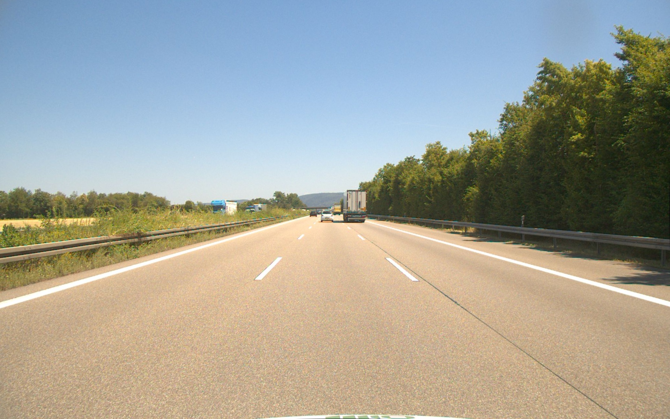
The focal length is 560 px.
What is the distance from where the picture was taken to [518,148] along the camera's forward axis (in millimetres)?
33712

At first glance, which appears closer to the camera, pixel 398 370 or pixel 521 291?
pixel 398 370

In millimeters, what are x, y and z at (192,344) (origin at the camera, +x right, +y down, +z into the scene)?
(-1695, 1505, 6430)

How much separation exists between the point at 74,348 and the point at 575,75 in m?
28.8

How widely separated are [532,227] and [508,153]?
930cm

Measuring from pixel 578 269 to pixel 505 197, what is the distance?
21.3 metres

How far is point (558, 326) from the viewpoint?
764 centimetres

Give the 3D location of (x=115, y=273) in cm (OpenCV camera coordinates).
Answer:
(-540, 154, 1353)

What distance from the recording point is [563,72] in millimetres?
29265

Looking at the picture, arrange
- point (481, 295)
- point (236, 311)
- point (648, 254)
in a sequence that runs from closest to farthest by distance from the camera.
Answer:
point (236, 311), point (481, 295), point (648, 254)

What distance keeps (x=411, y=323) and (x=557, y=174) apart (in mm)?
23066

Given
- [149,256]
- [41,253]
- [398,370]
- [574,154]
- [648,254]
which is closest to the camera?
[398,370]

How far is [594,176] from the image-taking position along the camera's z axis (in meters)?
24.5

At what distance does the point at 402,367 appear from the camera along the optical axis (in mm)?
5557

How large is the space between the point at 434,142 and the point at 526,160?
1567 inches

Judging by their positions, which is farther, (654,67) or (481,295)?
(654,67)

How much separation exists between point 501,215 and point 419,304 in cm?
2736

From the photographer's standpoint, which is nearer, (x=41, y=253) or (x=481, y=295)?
(x=481, y=295)

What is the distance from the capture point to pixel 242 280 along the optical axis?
12.4m

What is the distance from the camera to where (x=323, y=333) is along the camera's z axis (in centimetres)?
710

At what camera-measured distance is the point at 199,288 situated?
36.1 ft

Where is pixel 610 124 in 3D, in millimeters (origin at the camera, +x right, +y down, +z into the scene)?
(10946, -3167, 22811)

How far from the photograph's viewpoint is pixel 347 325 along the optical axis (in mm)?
7694
